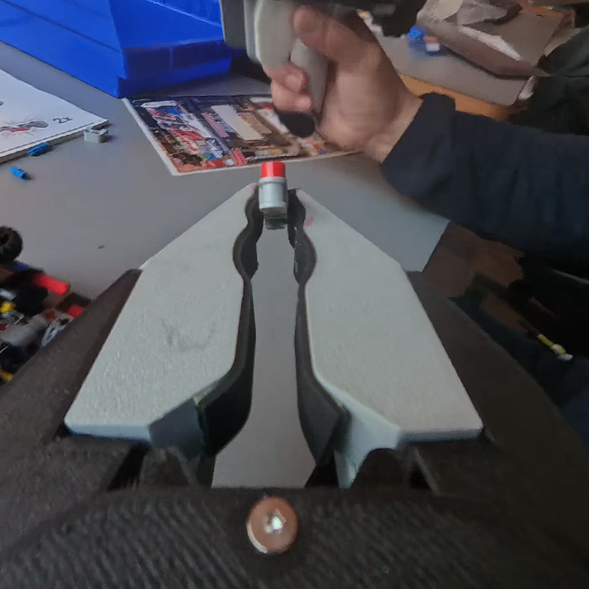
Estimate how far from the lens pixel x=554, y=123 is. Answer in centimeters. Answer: approximately 82.8 cm
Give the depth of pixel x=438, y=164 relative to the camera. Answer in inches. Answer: approximately 12.7 in
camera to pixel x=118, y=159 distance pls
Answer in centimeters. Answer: approximately 32.2 cm
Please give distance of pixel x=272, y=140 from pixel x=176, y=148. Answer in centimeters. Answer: approximately 10.1 cm
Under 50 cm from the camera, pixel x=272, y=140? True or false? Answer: true
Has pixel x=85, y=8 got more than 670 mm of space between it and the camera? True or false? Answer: false
